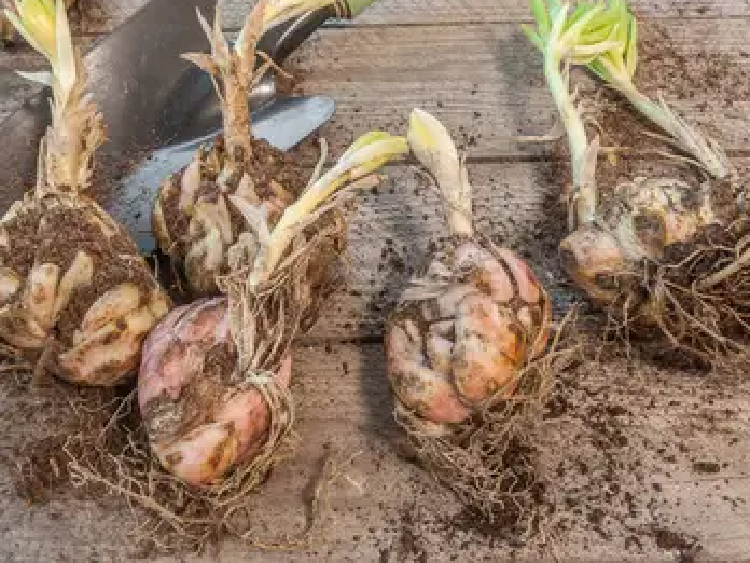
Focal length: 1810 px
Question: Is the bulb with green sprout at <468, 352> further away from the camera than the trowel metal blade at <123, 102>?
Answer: No.

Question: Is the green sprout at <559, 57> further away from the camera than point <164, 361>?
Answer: Yes.

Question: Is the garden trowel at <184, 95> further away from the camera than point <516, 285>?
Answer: Yes.

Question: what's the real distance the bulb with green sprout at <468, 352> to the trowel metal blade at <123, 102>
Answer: 179 mm.

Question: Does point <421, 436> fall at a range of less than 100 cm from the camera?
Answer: Yes.

